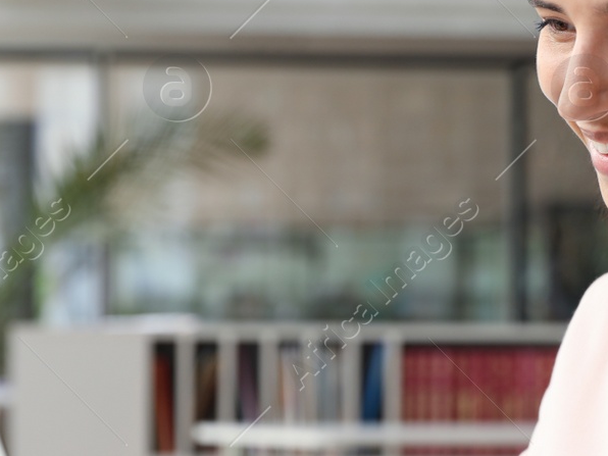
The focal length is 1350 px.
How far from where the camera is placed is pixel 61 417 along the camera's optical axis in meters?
3.95

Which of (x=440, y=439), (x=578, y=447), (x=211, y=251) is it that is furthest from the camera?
(x=211, y=251)

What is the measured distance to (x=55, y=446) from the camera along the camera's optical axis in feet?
13.0

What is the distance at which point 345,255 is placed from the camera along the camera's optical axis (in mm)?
5555

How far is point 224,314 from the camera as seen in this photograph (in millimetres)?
5305

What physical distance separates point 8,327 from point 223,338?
3.76 feet

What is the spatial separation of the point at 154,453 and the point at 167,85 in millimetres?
1623

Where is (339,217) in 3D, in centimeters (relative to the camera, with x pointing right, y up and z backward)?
(17, 5, -646)

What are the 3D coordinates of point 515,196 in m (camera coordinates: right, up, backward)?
(0.84, 0.13, -5.33)

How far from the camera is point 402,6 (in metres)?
4.61

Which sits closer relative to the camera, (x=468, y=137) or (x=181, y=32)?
(x=181, y=32)

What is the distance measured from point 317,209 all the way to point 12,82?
1.84 meters

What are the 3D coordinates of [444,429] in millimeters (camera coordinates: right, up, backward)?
(427, -614, -4055)

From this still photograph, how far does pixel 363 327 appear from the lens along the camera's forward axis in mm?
4251

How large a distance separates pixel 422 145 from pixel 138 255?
154cm

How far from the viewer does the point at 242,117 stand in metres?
5.34

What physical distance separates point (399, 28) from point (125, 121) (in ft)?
3.51

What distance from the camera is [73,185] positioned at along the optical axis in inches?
187

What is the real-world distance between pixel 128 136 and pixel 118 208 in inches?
10.3

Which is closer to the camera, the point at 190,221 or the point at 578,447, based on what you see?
the point at 578,447

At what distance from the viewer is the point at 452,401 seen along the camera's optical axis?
4116mm

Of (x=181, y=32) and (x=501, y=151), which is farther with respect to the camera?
(x=501, y=151)

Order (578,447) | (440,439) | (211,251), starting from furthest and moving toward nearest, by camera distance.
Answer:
(211,251) > (440,439) > (578,447)
